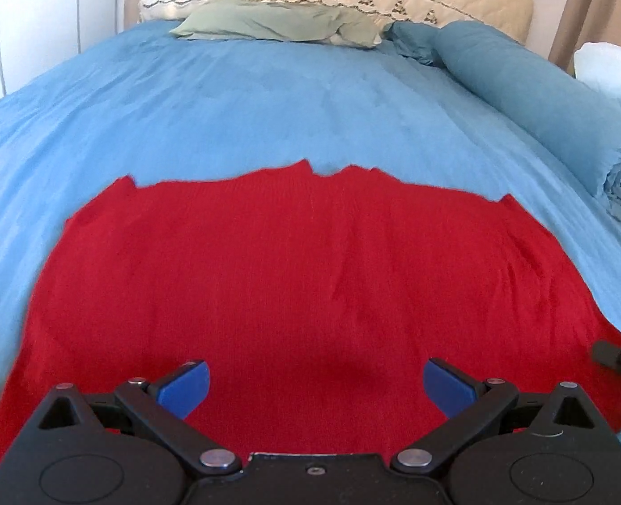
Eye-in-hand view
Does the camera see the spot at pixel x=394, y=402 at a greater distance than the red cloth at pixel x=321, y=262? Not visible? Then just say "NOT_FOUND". No
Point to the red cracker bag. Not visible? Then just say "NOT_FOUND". NOT_FOUND
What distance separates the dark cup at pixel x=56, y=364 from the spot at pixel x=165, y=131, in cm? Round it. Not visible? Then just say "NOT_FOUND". NOT_FOUND
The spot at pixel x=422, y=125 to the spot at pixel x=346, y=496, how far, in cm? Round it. 51cm
